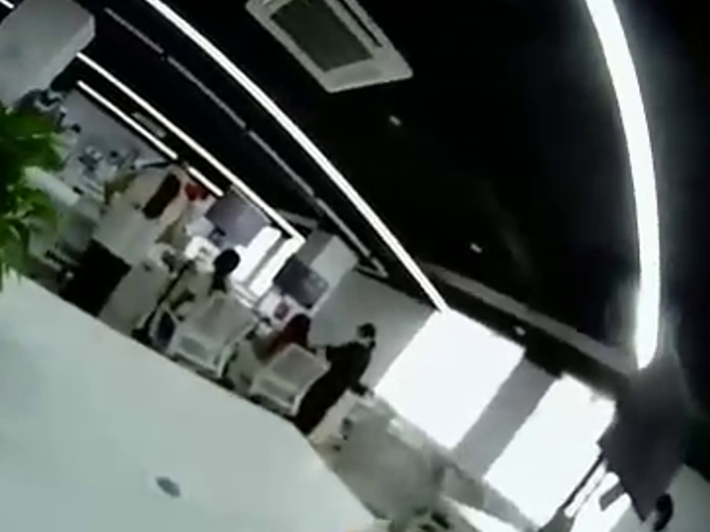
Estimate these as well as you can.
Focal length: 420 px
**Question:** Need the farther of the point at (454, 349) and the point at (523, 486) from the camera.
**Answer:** point at (454, 349)

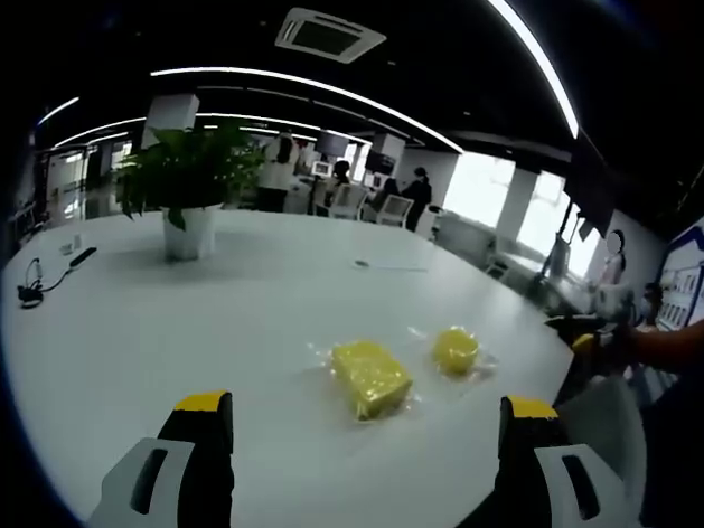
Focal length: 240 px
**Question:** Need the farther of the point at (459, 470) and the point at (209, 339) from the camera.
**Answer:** point at (209, 339)

